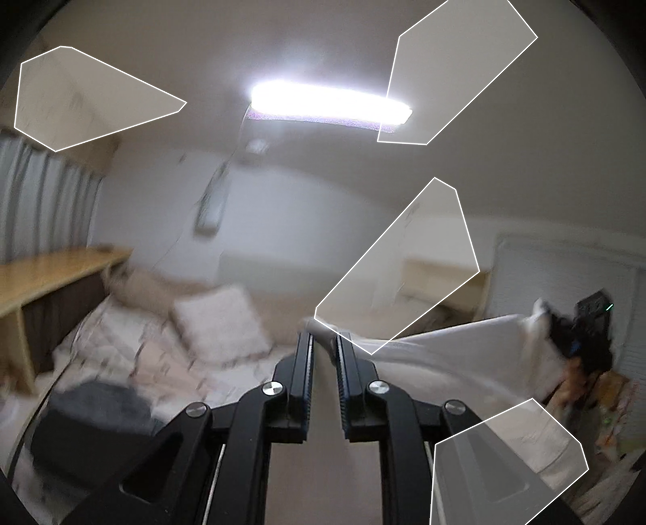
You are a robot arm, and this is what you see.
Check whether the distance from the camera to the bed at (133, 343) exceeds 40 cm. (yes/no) Yes.
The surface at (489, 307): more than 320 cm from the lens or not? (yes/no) No.
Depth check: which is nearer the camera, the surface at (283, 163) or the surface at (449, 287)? The surface at (283, 163).
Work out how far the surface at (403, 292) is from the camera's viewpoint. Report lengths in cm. Approximately 201 cm.
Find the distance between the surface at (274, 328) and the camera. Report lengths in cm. Approximately 123 cm.
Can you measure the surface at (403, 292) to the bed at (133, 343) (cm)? Approximately 190 cm.
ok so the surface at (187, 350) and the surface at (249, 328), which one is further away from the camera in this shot The surface at (249, 328).
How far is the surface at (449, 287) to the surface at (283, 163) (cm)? Approximately 155 cm.
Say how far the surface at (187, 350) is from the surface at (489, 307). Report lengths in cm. Approximately 166 cm.
